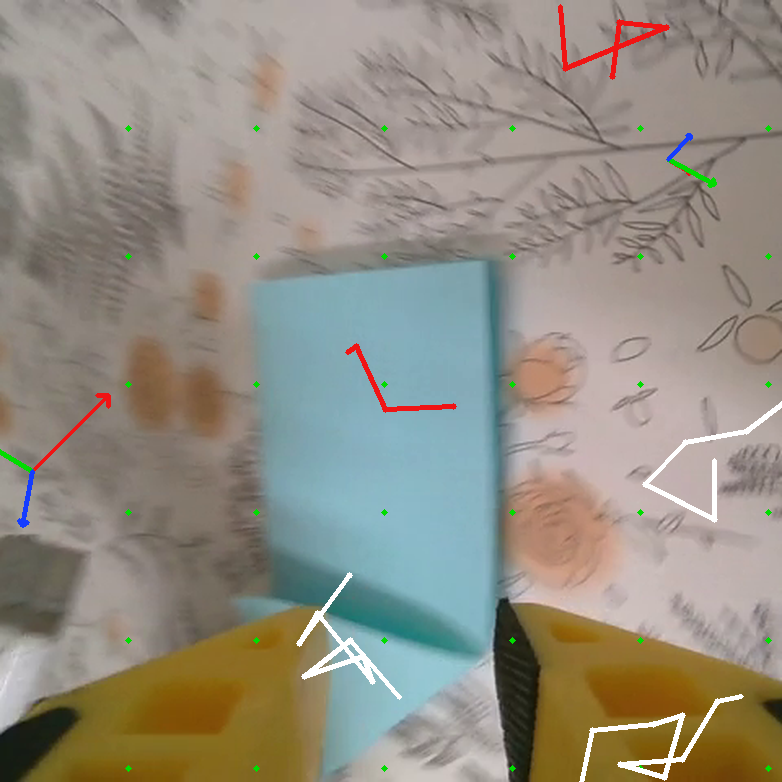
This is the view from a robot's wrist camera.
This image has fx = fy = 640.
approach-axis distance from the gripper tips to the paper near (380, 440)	3.8 in
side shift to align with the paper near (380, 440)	0.3 in to the left
